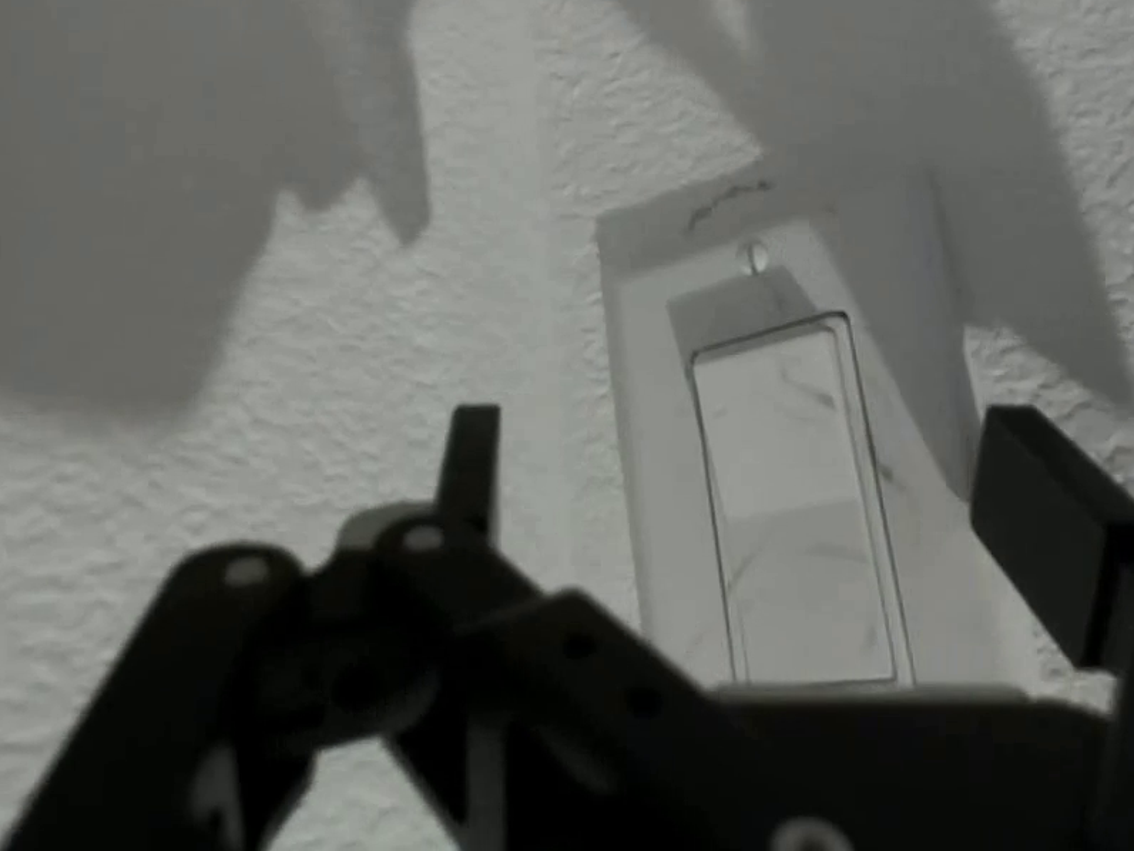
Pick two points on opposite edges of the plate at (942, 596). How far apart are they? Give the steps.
Physical size ≈ 7.1 cm
Edge pixels: (625, 480), (976, 407)
Apparent size = √((976 − 625)² + (480 − 407)²) = 359 px
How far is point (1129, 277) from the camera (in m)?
0.165
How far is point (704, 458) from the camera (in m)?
0.205
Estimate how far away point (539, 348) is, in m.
0.234
